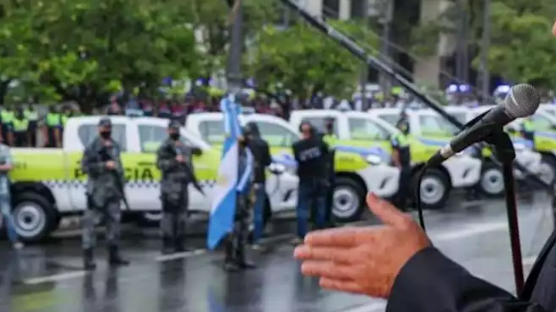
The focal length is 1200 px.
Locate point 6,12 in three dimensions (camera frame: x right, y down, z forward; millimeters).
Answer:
(-5728, -3036, 25615)

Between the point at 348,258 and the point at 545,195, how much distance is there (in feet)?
76.9

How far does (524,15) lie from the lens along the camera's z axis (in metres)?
43.5

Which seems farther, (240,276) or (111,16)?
(111,16)

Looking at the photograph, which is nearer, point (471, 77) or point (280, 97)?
point (280, 97)

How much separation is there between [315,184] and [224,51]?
19238 millimetres

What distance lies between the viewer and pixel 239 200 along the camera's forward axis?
15.0 m

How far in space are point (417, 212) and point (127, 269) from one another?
1211 cm

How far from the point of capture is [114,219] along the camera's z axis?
1467cm

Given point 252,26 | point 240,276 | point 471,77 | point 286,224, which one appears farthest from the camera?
point 471,77

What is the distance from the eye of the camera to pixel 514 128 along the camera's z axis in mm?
24518

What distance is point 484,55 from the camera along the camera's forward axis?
39.2 metres

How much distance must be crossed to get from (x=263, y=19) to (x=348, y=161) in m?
20.9

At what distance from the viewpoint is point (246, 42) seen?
39.6 m

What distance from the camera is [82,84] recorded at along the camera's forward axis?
873 inches

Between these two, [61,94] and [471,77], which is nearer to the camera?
[61,94]

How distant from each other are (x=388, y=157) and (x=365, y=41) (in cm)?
1556

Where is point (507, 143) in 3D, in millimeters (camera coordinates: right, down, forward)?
(492, -27, 2564)

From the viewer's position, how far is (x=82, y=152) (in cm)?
1614

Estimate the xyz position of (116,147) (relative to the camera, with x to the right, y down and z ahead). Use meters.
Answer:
(-1.99, -0.11, 14.92)

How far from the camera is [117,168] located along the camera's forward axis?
14.7m

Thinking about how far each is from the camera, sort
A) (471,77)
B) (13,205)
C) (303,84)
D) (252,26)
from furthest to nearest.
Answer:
(471,77)
(252,26)
(303,84)
(13,205)

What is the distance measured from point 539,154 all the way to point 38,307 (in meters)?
15.6
